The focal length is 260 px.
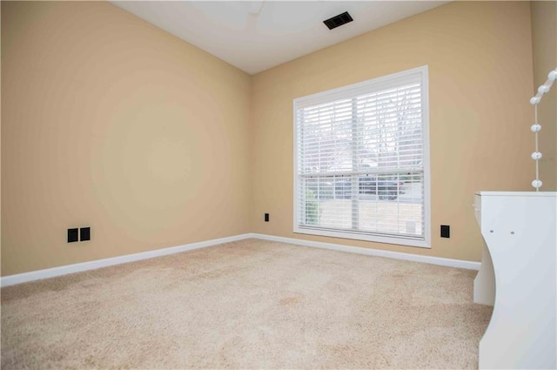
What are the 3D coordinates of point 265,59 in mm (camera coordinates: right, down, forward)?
(-177, -1640, 3375)

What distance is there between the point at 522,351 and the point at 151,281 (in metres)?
2.03

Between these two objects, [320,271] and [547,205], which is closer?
[547,205]

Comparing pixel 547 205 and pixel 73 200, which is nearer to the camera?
pixel 547 205

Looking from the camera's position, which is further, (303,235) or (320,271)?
(303,235)

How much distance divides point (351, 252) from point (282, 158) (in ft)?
4.83

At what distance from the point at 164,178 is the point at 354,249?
7.14 feet

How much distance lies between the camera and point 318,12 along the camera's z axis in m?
2.46

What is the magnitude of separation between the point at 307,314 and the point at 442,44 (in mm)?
2613

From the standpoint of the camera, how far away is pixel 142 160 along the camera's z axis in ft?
8.38

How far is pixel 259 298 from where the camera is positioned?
1.58m

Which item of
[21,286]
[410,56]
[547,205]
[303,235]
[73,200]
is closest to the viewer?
[547,205]

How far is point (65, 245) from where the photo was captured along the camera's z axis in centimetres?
207

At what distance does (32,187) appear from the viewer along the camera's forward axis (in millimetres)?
1918

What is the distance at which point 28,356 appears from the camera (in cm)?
100

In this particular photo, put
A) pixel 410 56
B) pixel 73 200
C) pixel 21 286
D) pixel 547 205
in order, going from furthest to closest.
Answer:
pixel 410 56
pixel 73 200
pixel 21 286
pixel 547 205

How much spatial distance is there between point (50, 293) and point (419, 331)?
7.06ft

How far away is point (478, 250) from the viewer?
2178mm

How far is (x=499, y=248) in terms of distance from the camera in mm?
976

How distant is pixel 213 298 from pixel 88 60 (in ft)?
7.30

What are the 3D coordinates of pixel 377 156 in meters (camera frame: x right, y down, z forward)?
(1.05, -0.31, 2.74)

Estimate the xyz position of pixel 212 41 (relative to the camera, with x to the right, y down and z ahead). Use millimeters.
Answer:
(-751, -1640, 2945)

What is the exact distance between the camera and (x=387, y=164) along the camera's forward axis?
267 cm
